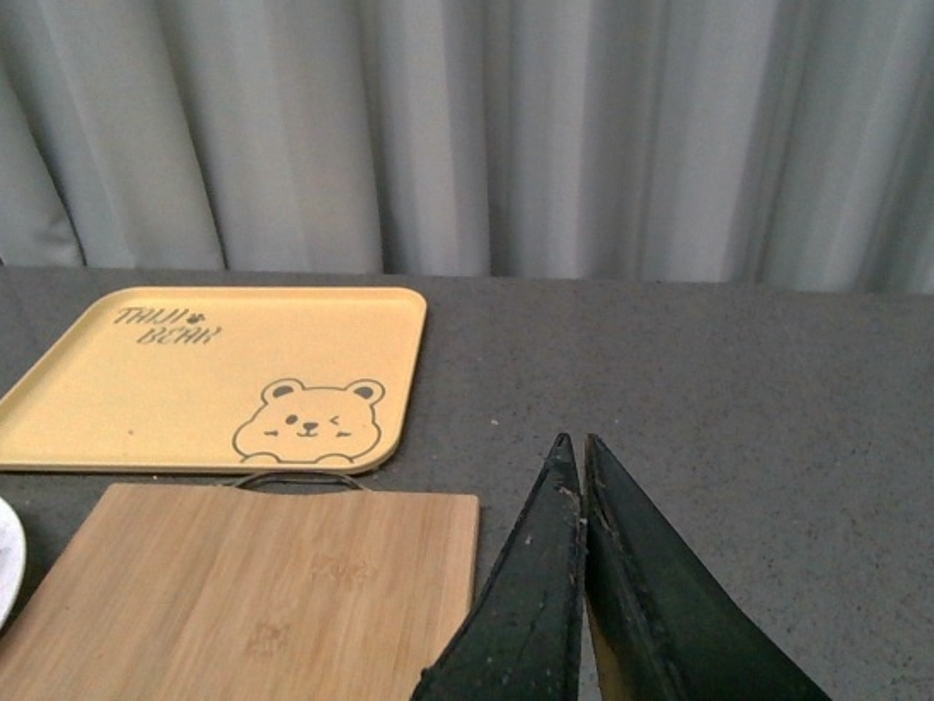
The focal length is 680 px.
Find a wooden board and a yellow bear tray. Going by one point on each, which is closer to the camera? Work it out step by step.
Wooden board: at (190, 590), depth ≈ 36.6 cm
Yellow bear tray: at (186, 381), depth ≈ 54.2 cm
Depths: 36.6 < 54.2
Closer: wooden board
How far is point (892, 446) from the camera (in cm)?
47.9
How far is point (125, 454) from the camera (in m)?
0.473
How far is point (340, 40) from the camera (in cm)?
57.1
